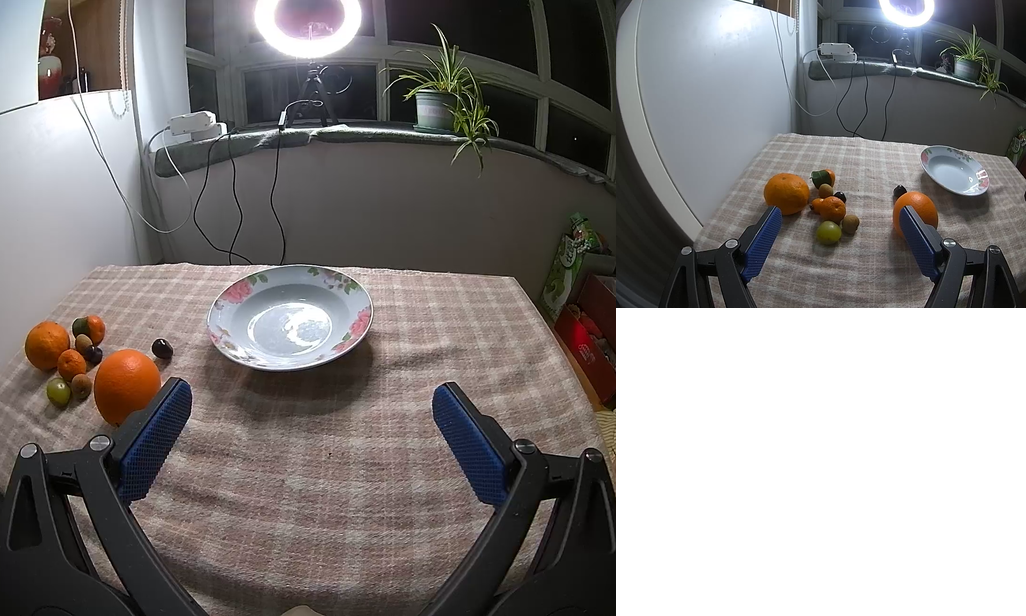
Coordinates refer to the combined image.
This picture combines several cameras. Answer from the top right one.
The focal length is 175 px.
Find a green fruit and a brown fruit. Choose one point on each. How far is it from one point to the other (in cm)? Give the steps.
Green fruit: at (827, 233), depth ≈ 21.8 cm
Brown fruit: at (850, 223), depth ≈ 23.6 cm
Offset across the image ≈ 3.2 cm
Depth offset = 23.6 − 21.8 = 1.8 cm
Straight-line distance = √(offset across the image² + depth offset²) = √(3.2² + 1.8²) = 3.7 cm
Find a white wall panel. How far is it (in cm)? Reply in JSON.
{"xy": [701, 99], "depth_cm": 22.2}
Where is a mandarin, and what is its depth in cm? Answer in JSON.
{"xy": [833, 209], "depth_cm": 24.1}
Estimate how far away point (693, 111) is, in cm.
20.9
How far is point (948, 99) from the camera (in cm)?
62.4
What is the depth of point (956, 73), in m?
0.641
